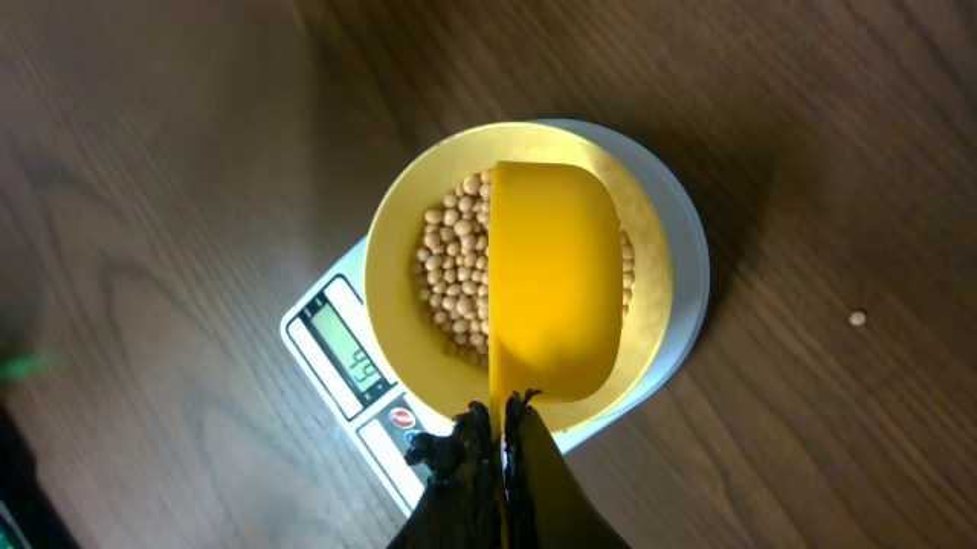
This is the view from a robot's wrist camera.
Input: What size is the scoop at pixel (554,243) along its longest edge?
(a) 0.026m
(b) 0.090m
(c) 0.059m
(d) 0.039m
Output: c
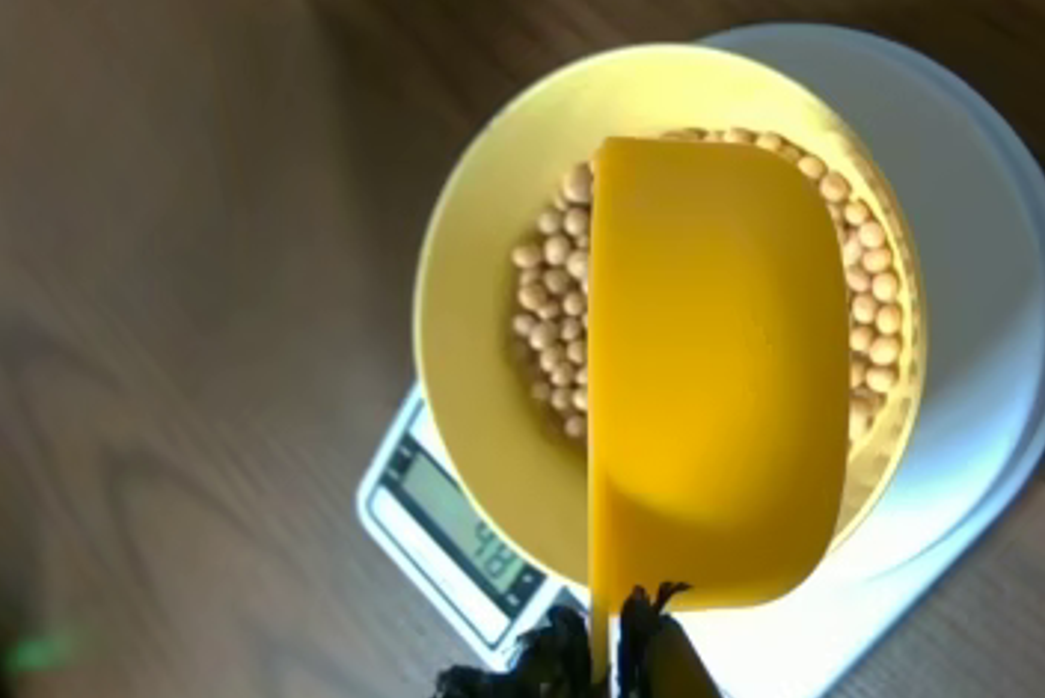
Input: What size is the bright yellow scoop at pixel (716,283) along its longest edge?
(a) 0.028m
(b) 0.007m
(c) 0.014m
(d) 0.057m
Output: d
